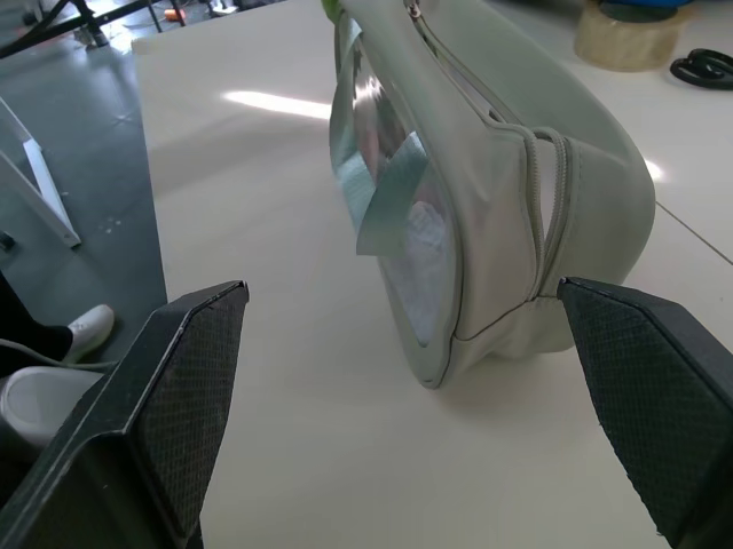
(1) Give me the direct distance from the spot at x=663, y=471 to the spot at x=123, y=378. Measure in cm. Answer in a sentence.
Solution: The distance from the spot at x=663, y=471 to the spot at x=123, y=378 is 8.1 cm.
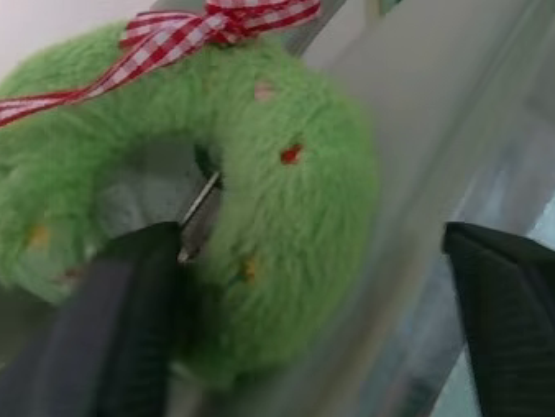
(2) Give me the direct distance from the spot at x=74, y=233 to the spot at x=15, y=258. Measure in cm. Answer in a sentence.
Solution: The distance from the spot at x=74, y=233 to the spot at x=15, y=258 is 0.9 cm.
